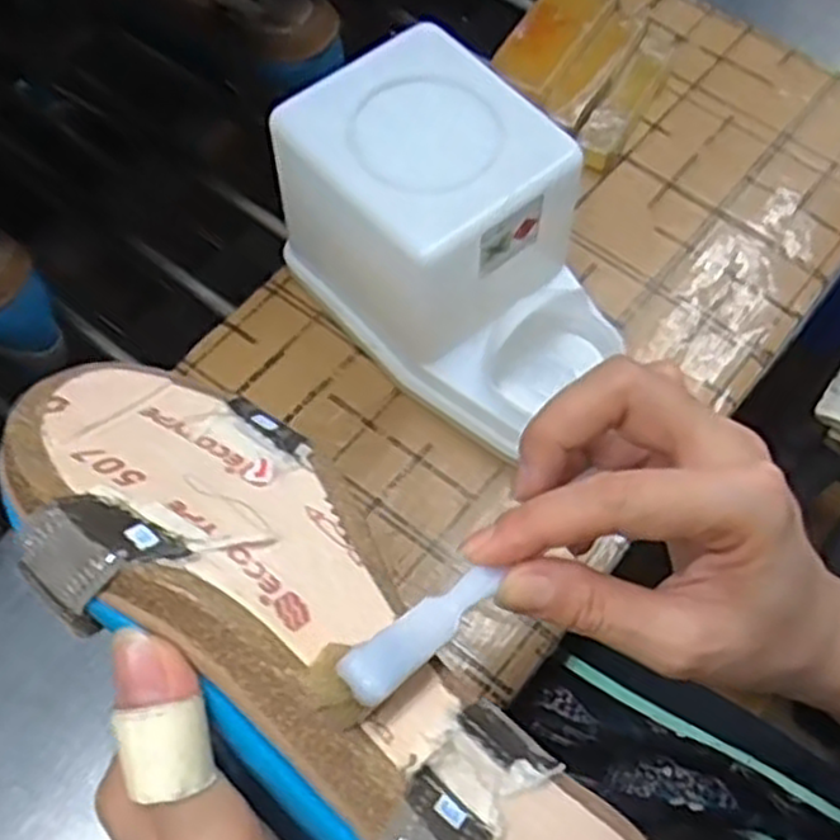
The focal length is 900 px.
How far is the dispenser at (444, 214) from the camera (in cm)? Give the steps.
Opposite edges: (308, 86), (591, 369)
Real size ≈ 18.8 cm
Size in the image = √((591 − 308)² + (369 − 86)²) = 400 px
Distance = focal length × real size ÷ size in the image = 900 × 18.8 ÷ 400 = 42.3 cm
